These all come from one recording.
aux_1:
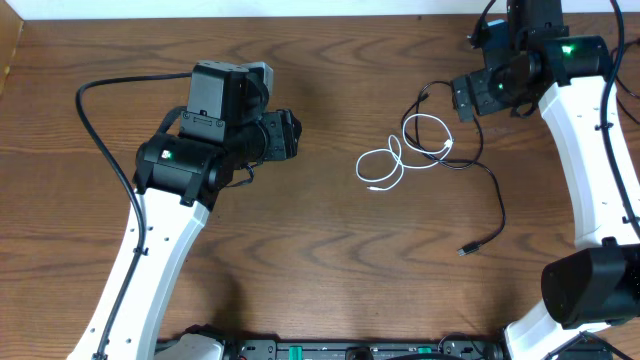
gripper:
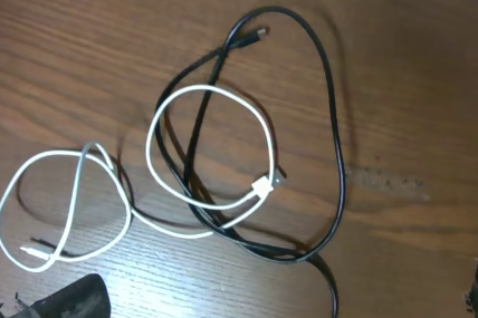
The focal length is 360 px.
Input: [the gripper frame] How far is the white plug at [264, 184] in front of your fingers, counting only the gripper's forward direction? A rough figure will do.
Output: Looks like 199 mm.
